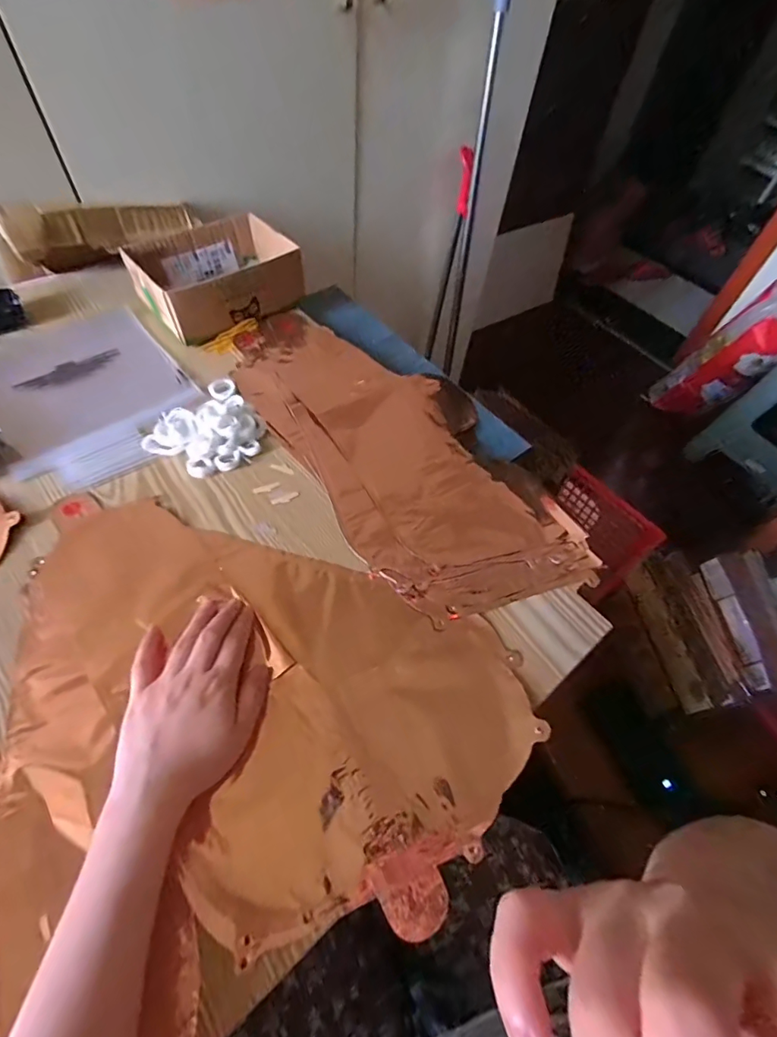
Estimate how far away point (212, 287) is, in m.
0.56
